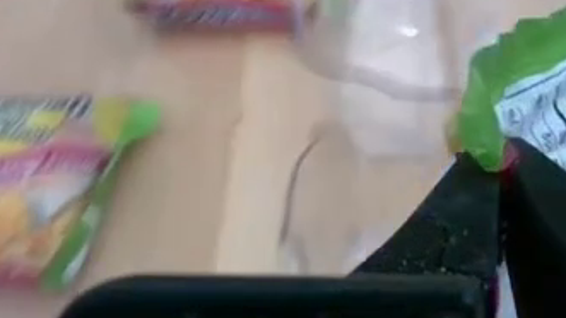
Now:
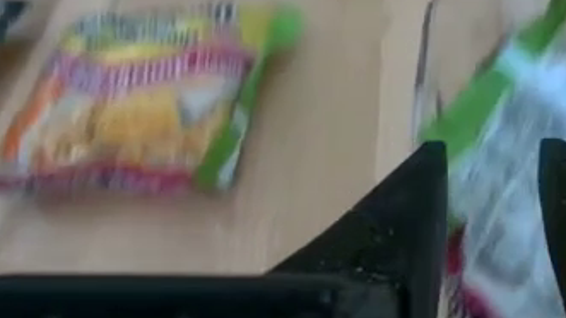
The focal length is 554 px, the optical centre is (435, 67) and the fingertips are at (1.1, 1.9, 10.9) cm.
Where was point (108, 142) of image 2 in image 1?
out of view
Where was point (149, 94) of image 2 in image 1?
out of view
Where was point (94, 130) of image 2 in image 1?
out of view
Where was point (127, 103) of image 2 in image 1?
out of view
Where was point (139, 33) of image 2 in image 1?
out of view
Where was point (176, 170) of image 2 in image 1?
[22, 272]
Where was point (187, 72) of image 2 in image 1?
[38, 171]
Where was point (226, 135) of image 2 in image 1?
[76, 234]
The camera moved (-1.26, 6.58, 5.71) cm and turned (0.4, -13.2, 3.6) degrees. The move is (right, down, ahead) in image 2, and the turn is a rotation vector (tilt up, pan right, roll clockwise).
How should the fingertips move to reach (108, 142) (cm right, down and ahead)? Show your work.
Match in image 1: out of view, so can't triangulate
Depth by eye ≈ 24.9 cm
Right of the camera ≈ -14.9 cm
Down from the camera ≈ 3.4 cm
Offset = (right, down, depth) - fingertips = (-14.9, 3.4, 24.9) - (1.1, 1.9, 10.9) = (-16.0, 1.5, 14.0) cm
Is that point where the fingertips would close? no
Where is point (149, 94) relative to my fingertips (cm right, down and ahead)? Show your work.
Match in image 1: out of view, so can't triangulate
Depth by eye ≈ 26.1 cm
Right of the camera = (x - centre x) × depth / focal length = (149 - 435) × 26.1 / 554 = -13.5 cm
Down from the camera = (y - centre y) × depth / focal length = (94 - 67) × 26.1 / 554 = 1.3 cm
Offset = (right, down, depth) - fingertips = (-13.5, 1.3, 26.1) - (1.1, 1.9, 10.9) = (-14.6, -0.6, 15.2) cm
Is that point where the fingertips would close? no
